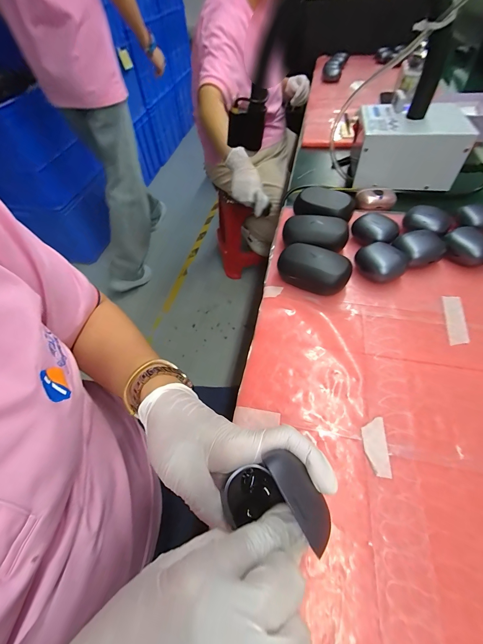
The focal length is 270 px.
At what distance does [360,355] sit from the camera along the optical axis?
0.284 metres

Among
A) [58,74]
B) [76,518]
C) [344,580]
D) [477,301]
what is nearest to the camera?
[344,580]

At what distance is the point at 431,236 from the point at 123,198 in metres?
1.127

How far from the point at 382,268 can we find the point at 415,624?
300 millimetres

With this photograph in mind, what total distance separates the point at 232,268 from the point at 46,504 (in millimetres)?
1233

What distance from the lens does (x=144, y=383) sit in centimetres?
23.5

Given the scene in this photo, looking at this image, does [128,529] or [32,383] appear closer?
[32,383]

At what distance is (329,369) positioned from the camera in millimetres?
277

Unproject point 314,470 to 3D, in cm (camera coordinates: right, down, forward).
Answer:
(4.6, 9.3, 17.2)

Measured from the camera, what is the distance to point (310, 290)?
1.107 feet

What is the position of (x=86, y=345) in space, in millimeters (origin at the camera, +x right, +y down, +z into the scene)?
(-167, 25, 297)

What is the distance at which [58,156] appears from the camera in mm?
1187

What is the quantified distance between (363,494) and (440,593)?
2.53 inches

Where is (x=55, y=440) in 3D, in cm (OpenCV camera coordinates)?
(-12.9, 8.2, 19.0)

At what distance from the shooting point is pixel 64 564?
207 millimetres

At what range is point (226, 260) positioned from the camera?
1.357 meters

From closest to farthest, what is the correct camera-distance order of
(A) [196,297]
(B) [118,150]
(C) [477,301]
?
(C) [477,301] → (B) [118,150] → (A) [196,297]

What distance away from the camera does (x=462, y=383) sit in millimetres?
258

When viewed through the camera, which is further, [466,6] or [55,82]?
[466,6]

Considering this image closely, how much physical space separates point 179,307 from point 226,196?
583 millimetres

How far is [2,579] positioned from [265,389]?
209mm

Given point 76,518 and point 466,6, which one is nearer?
point 76,518

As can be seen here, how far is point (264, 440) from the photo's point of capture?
7.38 inches
